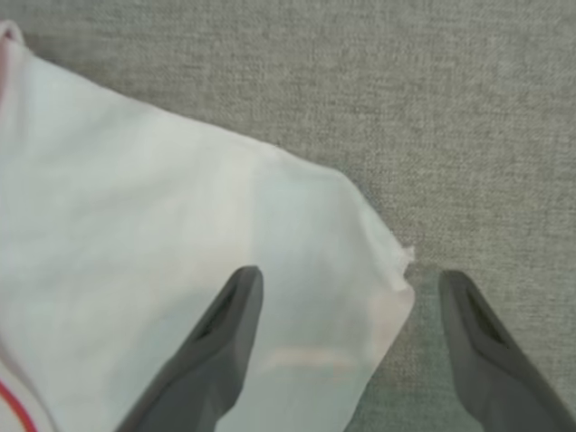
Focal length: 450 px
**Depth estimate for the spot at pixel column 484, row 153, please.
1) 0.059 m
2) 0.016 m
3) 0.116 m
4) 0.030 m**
3) 0.116 m

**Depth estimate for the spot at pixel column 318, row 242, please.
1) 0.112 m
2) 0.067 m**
1) 0.112 m

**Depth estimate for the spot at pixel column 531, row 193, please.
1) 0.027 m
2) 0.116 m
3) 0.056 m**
2) 0.116 m

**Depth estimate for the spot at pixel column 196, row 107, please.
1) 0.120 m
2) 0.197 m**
1) 0.120 m

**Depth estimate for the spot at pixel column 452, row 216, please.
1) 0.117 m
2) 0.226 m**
1) 0.117 m

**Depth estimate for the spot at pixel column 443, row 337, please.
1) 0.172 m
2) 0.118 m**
2) 0.118 m

